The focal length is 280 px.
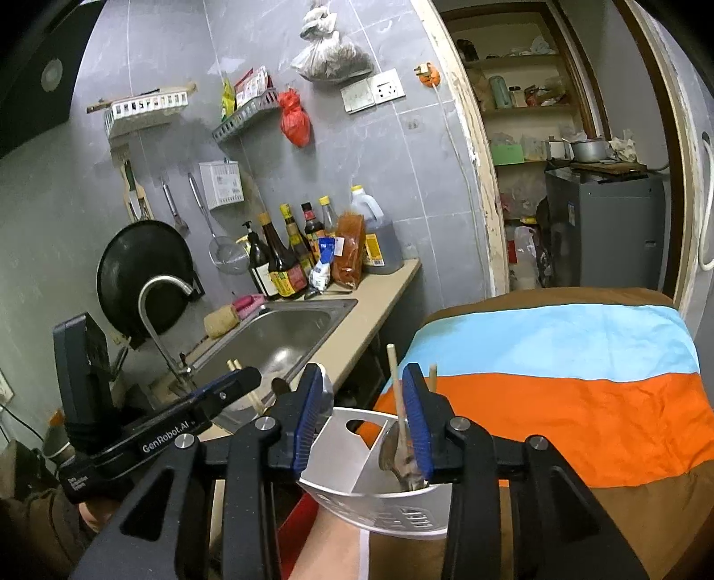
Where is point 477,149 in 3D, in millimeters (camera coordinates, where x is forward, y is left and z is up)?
(565, -297, 380)

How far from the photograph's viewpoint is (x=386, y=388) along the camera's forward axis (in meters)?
0.399

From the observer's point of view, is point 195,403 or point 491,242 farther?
point 491,242

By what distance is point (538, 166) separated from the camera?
1.405 m

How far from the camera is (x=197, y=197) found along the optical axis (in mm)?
713

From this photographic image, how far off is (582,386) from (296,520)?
1.247 feet

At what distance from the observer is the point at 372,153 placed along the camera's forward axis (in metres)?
0.680

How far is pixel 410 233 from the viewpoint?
763mm

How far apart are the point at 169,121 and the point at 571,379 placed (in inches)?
44.66

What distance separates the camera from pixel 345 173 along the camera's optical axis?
748 mm

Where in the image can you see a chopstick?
(397, 388)

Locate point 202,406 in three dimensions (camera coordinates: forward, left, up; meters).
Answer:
(0.146, 0.100, -0.068)

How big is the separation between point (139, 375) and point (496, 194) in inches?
42.17

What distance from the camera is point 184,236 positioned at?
0.686 metres

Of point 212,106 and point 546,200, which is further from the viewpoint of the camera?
point 546,200

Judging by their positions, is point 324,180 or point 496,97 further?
point 496,97

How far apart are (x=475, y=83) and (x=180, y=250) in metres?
1.936

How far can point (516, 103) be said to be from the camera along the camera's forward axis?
1234mm
